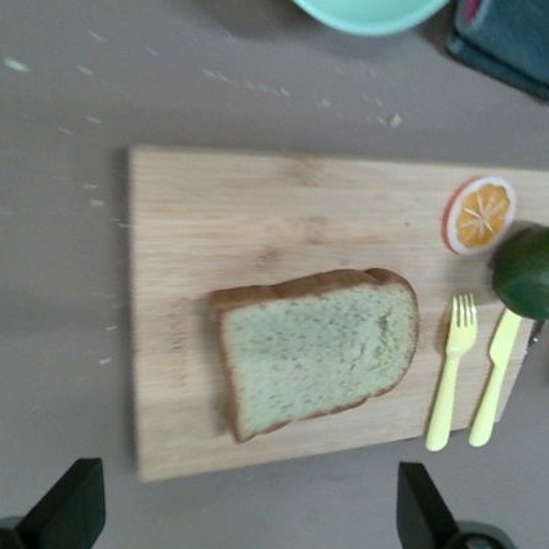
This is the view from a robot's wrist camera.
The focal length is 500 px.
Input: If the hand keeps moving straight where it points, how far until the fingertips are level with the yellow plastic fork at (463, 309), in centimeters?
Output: That'd be 22 centimeters.
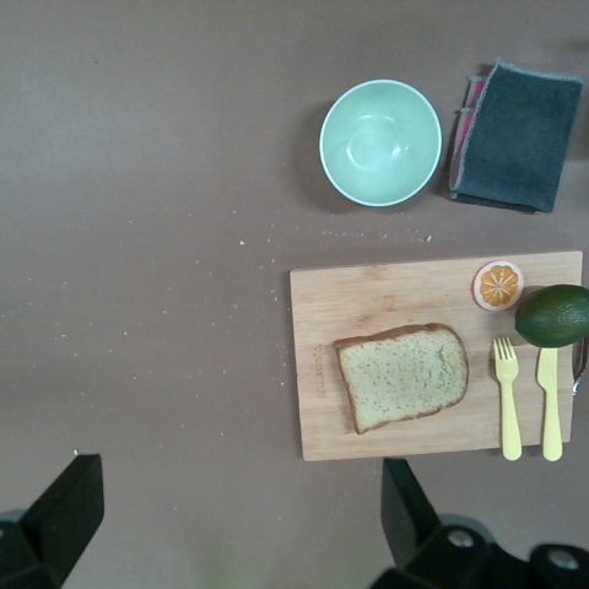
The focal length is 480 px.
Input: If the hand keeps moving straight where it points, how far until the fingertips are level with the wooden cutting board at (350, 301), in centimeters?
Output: That'd be 38 centimeters.
